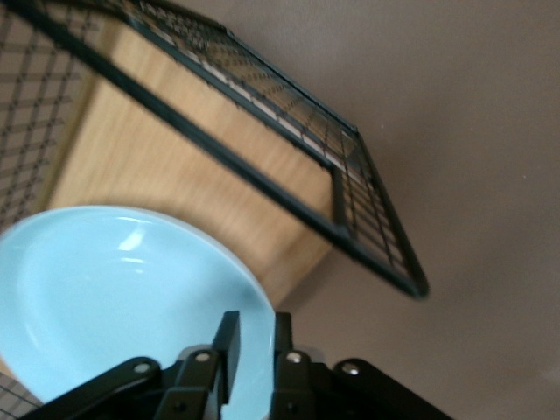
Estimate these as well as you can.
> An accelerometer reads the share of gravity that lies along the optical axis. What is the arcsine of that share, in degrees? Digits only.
65
